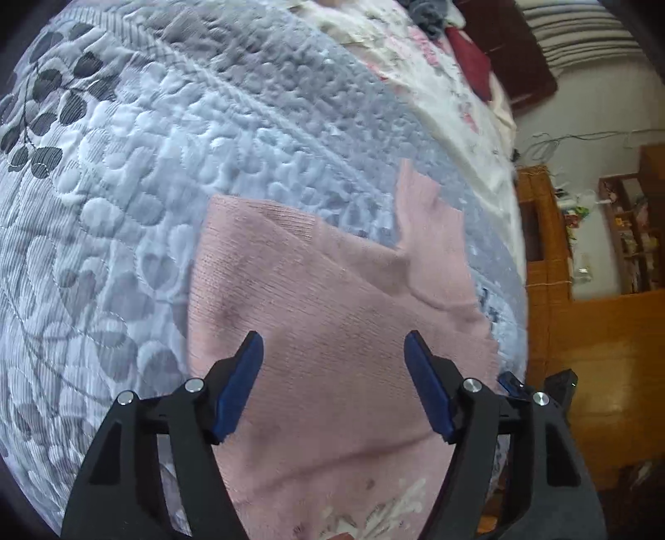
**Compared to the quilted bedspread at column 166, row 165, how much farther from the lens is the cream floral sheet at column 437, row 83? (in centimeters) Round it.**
32 cm

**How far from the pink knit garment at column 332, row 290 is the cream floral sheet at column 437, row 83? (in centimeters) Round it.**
56 cm

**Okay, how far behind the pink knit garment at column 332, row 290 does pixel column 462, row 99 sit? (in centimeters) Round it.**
35 cm

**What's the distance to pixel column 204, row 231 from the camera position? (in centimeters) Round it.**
12 cm

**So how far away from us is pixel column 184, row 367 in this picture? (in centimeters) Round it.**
11 cm

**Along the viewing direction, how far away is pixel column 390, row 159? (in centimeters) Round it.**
27 cm

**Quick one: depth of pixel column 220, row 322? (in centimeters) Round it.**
12 cm

